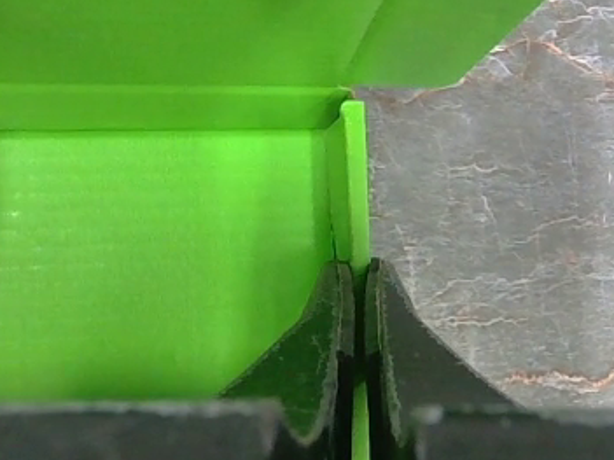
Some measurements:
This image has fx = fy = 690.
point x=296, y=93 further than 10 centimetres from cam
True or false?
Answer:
True
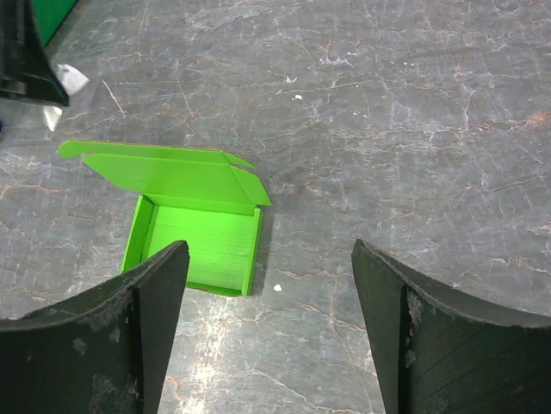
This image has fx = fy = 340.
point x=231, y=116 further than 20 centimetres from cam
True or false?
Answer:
True
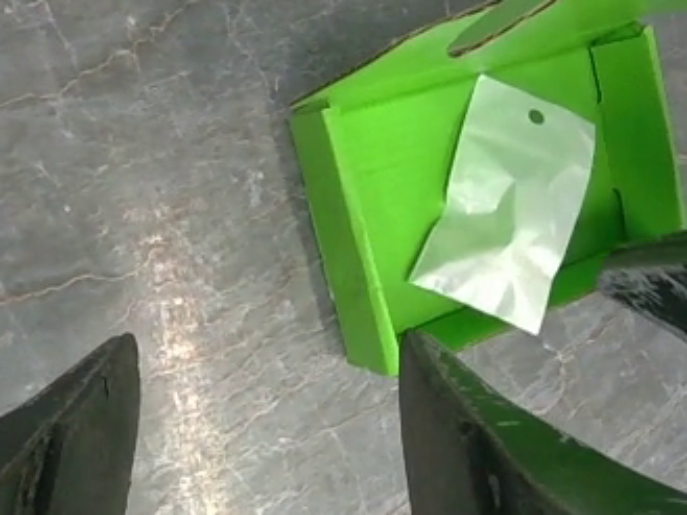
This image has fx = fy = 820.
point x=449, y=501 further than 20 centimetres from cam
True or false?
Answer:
False
